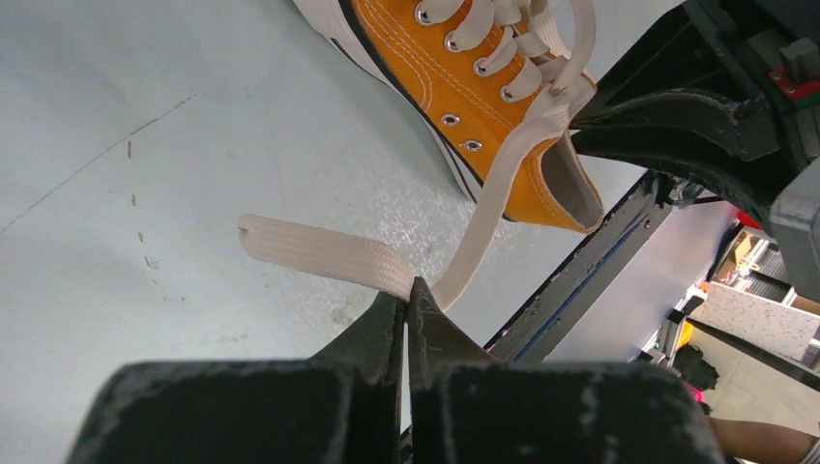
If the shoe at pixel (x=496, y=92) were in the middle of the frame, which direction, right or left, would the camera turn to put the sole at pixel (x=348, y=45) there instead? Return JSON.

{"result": "left"}

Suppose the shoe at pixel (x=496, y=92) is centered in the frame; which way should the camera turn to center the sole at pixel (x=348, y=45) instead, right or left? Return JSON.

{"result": "left"}

